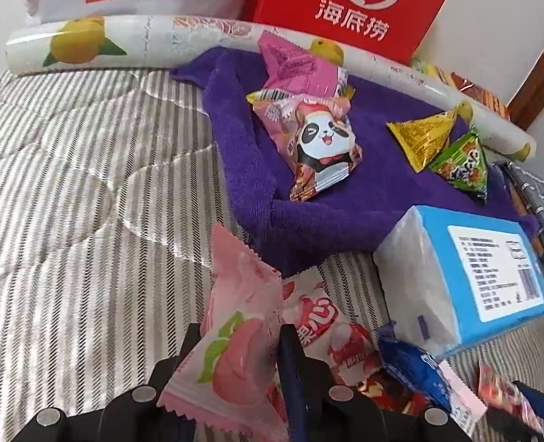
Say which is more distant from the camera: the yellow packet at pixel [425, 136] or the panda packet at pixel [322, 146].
the yellow packet
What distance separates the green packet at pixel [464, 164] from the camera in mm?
302 mm
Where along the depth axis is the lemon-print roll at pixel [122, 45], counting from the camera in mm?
243 mm
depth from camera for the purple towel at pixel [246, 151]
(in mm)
184 mm
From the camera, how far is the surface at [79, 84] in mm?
246 mm
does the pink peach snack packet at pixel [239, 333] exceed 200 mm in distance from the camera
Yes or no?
no
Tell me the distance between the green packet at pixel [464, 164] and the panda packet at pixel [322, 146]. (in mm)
206 mm
